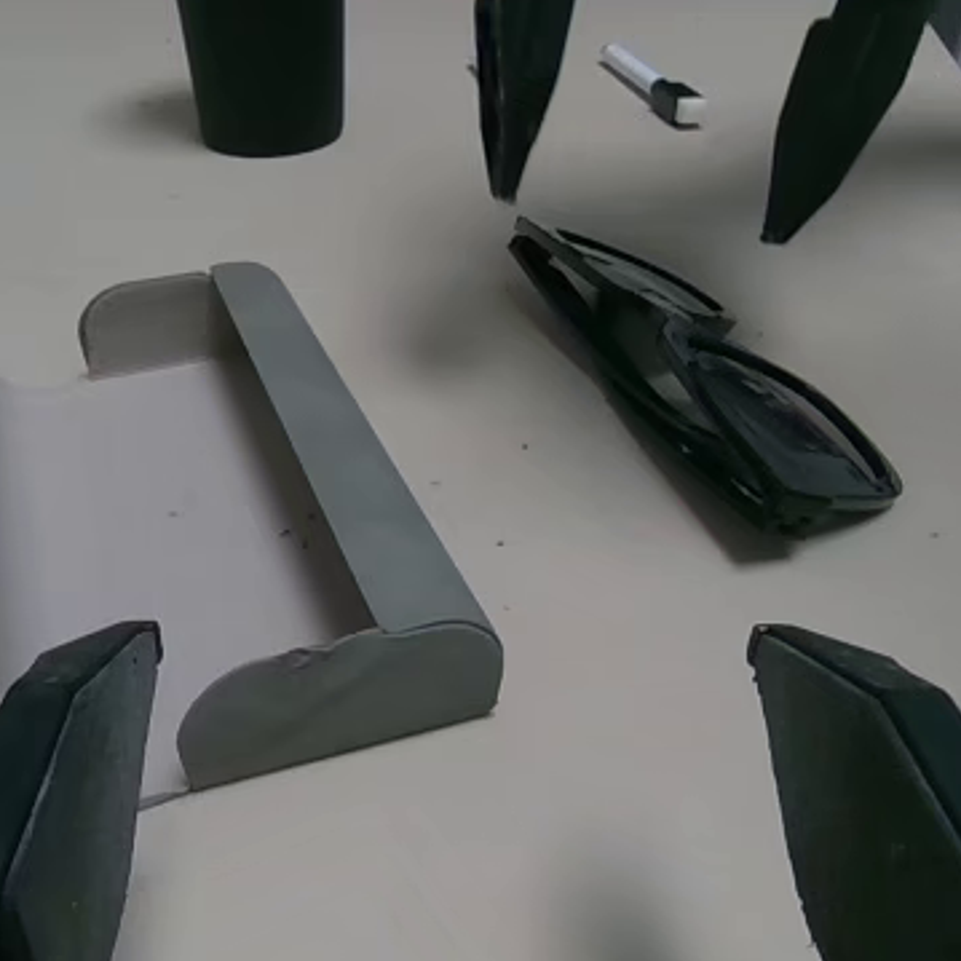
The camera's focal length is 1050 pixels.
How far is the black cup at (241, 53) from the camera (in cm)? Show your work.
True span ≈ 6.2 cm
Edges: (186, 53), (343, 53)
Span in pixels = 343 − 186 = 157 px
Distance = focal length × true span ÷ span in pixels = 1050 × 6.2 ÷ 157 = 41.5 cm
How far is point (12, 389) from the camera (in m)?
0.285
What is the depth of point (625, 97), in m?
0.469
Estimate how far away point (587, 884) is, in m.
0.161
